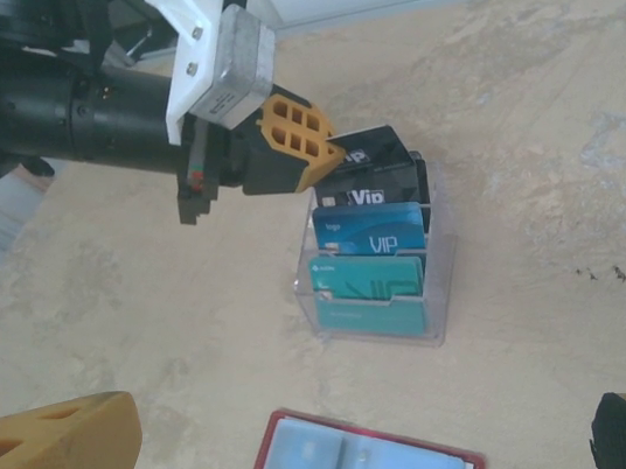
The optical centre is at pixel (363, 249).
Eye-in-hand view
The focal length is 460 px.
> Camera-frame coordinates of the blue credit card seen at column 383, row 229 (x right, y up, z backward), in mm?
[14, 14, -333]
